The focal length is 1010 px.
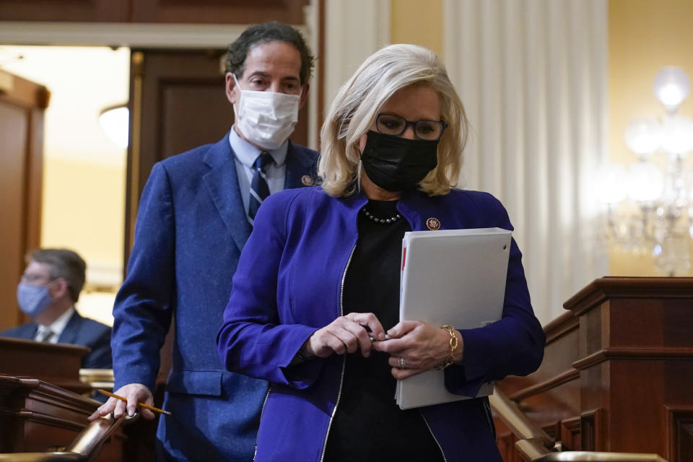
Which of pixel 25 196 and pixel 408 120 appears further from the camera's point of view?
pixel 25 196

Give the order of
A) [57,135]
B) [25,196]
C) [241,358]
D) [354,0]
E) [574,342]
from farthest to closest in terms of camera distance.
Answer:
[57,135], [25,196], [354,0], [574,342], [241,358]

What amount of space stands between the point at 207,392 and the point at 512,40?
347cm

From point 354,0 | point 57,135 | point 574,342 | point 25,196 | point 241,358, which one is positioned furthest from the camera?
point 57,135

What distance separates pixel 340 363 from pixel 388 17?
12.5 feet

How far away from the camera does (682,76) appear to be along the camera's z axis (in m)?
5.64

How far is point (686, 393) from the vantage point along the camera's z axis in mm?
2193

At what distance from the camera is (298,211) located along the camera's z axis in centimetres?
209

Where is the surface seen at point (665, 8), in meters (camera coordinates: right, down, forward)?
(1.87, -1.30, 5.92)

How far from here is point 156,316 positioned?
2646 mm

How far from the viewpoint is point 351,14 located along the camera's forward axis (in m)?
5.39

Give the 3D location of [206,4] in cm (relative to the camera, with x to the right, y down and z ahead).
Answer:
(-76, -124, 553)

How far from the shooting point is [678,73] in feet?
18.5

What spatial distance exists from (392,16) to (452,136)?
3.51 metres

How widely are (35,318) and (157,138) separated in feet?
4.28

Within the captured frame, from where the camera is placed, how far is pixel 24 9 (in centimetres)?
553

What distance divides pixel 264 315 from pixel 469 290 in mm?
409

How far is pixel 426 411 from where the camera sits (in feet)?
6.15

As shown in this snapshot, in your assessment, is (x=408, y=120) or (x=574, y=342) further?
(x=574, y=342)

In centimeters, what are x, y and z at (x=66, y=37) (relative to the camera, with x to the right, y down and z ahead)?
(-150, -104, 544)

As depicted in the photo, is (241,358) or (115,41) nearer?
(241,358)

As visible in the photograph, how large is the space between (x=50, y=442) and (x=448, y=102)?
5.58 ft

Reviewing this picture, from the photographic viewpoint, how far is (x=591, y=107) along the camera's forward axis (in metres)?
5.39
